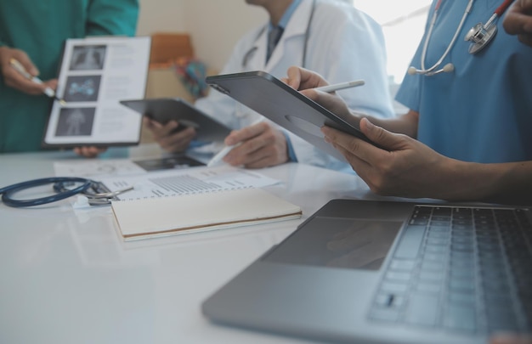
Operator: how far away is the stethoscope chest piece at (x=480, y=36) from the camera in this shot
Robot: roughly 30.6 in
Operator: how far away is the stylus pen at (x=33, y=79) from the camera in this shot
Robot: roughly 49.7 in
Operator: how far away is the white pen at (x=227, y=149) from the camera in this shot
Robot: roughly 38.3 in
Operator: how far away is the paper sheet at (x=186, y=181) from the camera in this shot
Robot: roughly 35.8 in
